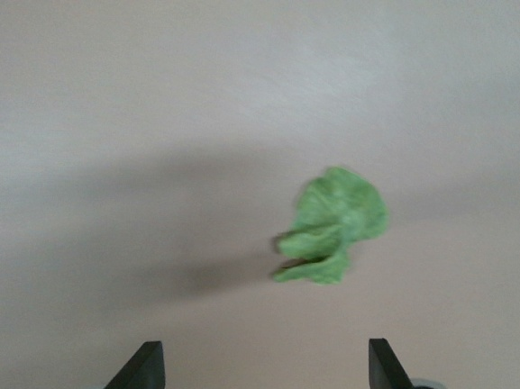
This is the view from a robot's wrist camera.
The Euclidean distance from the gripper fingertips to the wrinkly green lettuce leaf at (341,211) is 17.8 cm.
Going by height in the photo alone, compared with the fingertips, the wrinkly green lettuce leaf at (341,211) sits higher.
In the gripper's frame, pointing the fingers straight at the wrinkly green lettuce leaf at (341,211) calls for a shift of 5.8 cm right and 4.7 cm up.
